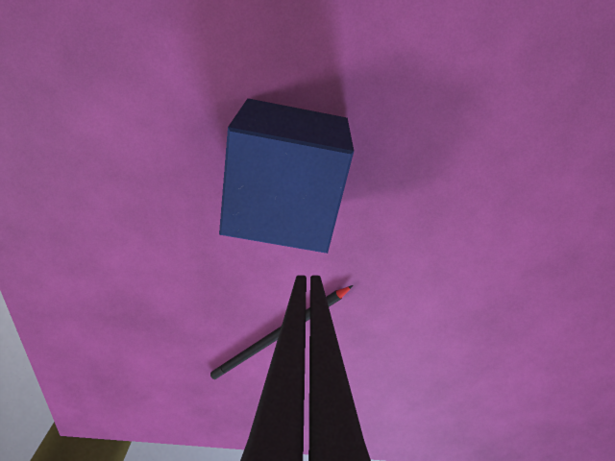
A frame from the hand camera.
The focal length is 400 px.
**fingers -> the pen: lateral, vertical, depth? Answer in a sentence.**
Measured from the fingertips in the gripper frame, the pen lies 2.9 centimeters to the left, 15.4 centimeters down and 13.2 centimeters forward.

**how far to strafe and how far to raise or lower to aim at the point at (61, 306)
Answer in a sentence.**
Aiming the tool tip at the point at (61, 306) without moving forward requires 18.1 centimeters to the left and 13.3 centimeters down.

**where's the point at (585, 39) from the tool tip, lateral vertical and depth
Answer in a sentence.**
Getting the fingertips onto the point at (585, 39) requires moving 13.2 centimeters to the right, 4.5 centimeters up and 13.3 centimeters forward.

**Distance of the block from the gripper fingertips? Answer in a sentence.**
Distance from the claw tips to the block is estimated at 8.4 centimeters.

